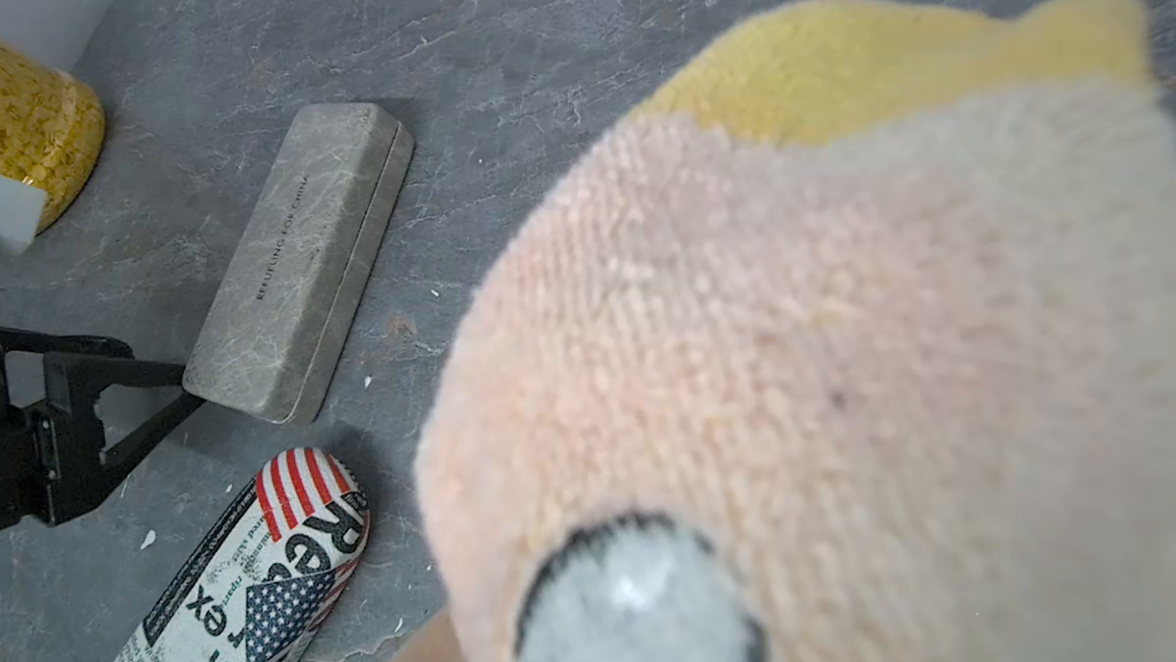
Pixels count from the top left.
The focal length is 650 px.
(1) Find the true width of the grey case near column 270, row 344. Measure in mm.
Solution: 73 millimeters
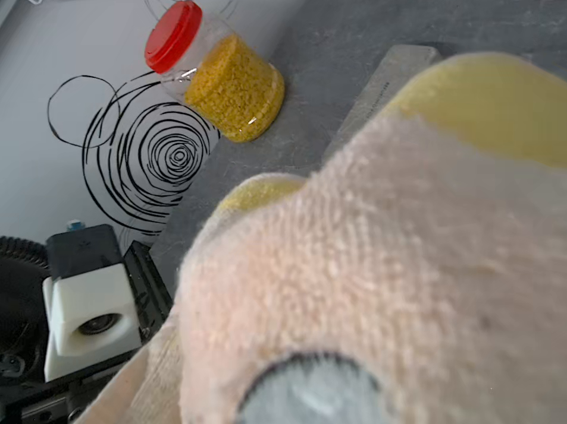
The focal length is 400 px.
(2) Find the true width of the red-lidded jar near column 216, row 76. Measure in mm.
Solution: 123 millimeters
